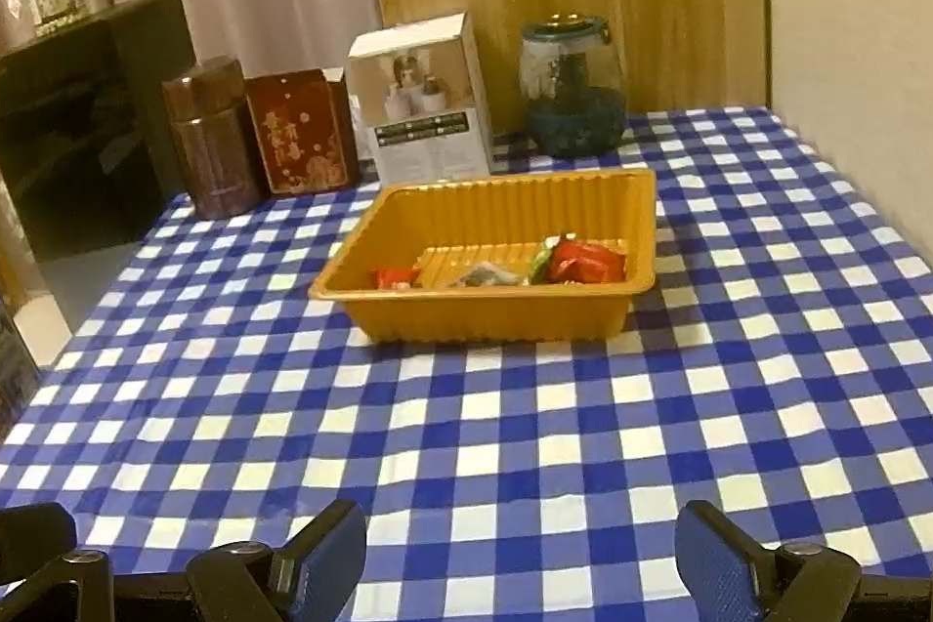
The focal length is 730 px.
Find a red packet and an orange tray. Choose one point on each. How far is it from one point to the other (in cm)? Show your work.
Red packet: pixel (589, 260), depth ≈ 61.4 cm
Orange tray: pixel (485, 323), depth ≈ 57.0 cm
Offset across the image ≈ 10.2 cm
Depth offset = 61.4 − 57.0 = 4.4 cm
Distance = √(offset across the image² + depth offset²) = √(10.2² + 4.4²) = 11.1 cm
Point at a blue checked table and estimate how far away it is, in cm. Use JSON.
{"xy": [621, 426], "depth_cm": 48.6}
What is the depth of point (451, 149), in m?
0.826
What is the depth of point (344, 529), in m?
0.117
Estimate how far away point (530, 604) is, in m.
0.379
